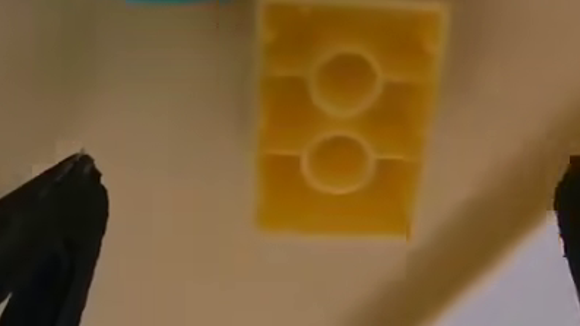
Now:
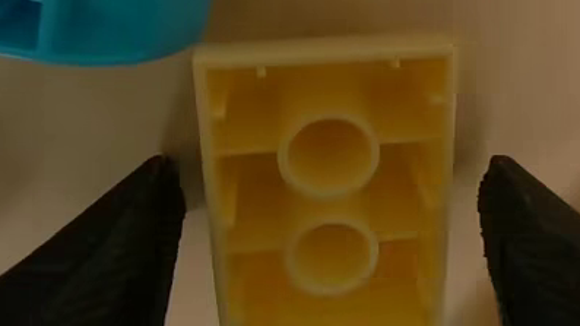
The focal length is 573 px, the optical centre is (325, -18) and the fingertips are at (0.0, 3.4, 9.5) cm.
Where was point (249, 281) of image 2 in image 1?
[271, 178]
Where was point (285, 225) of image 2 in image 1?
[304, 135]
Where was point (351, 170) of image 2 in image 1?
[358, 96]
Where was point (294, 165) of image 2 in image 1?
[319, 87]
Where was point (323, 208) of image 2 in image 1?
[336, 123]
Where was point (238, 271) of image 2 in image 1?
[265, 168]
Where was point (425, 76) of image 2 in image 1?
[423, 29]
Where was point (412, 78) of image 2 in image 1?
[412, 29]
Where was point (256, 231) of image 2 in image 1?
[281, 138]
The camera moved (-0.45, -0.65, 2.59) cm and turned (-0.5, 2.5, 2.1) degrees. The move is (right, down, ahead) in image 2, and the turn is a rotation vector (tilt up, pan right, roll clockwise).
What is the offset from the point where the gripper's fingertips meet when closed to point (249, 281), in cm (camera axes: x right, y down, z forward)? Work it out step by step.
Same point in image 1: (271, 178)
Lens distortion: small
Without the rotation = (271, 178) rotated by (0.5, -2.5, -2.1) degrees = (253, 176)
Shift in y = 176 - 281 = -105 px
Pixels from centre = 176 - (-18) = 194 px
Depth = (focal length * move down - pixels from centre * move ahead) / shift = (573 * (-0.65) - 194 * 2.59) / (-105) = (-372.45 - 502.46) / (-105) = -874.91 / (-105) = 8.3 cm
Right of the camera = (x - centre x) * depth / focal length = (249 - 325) * 8.3 / 573 = -1.1 cm
Down from the camera = (y - centre y) * depth / focal length = (281 - (-18)) * 8.3 / 573 = 4.3 cm
From the fingertips = (right, down, depth) - fingertips = (-1.1, 4.3, 8.3) - (0.0, 3.4, 9.5) = (-1.1, 0.9, -1.2) cm
Between the fingers? yes
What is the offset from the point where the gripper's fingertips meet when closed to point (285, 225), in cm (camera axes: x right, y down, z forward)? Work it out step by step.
Same point in image 1: (304, 135)
Lens distortion: small
Without the rotation = (304, 135) rotated by (0.5, -2.5, -2.1) degrees = (285, 131)
Shift in y = 131 - 225 = -94 px
Pixels from centre = 131 - (-18) = 149 px
Depth = (focal length * move down - pixels from centre * move ahead) / shift = (573 * (-0.65) - 149 * 2.59) / (-94) = (-372.45 - 385.91) / (-94) = -758.36 / (-94) = 8.1 cm
Right of the camera = (x - centre x) * depth / focal length = (285 - 325) * 8.1 / 573 = -0.6 cm
Down from the camera = (y - centre y) * depth / focal length = (225 - (-18)) * 8.1 / 573 = 3.4 cm
From the fingertips = (right, down, depth) - fingertips = (-0.6, 3.4, 8.1) - (0.0, 3.4, 9.5) = (-0.6, 0.0, -1.4) cm
Between the fingers? yes
